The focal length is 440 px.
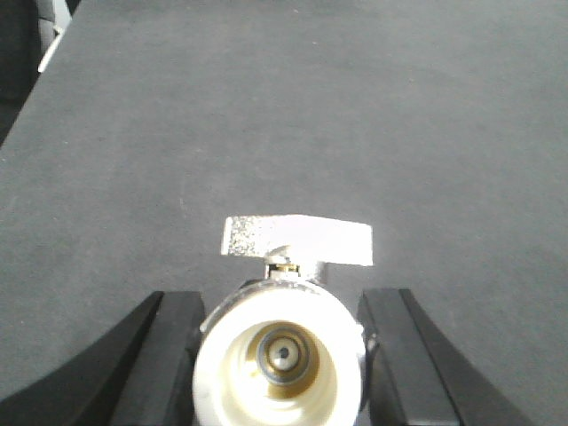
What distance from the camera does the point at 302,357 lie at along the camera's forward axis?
0.380 feet

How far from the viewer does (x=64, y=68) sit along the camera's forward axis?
0.687 m

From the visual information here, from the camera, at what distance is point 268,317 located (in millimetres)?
100

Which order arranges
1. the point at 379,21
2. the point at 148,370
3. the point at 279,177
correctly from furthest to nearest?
the point at 379,21, the point at 279,177, the point at 148,370

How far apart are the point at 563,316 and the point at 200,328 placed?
394mm

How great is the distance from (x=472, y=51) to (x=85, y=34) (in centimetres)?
64.7

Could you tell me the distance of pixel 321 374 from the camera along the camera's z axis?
0.348ft

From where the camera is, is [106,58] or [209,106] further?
[106,58]

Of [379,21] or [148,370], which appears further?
[379,21]

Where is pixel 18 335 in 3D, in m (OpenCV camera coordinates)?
(-0.216, 0.120, 0.375)

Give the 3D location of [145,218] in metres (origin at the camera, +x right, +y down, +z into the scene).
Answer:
(-0.135, 0.027, 0.466)

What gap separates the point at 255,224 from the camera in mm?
157

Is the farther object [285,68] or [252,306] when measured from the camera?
[285,68]

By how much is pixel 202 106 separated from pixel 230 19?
0.257 m

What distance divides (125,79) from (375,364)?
0.654m

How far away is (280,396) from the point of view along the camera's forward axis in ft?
0.350

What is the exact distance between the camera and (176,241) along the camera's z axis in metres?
0.445

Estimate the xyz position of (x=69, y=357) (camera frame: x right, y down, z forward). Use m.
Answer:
(-0.167, 0.134, 0.363)

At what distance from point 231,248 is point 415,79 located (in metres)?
0.582

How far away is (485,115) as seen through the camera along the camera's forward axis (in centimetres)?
59.5

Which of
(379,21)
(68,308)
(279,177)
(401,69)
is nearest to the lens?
(68,308)

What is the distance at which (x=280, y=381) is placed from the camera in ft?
0.361

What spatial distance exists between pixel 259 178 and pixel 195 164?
81mm
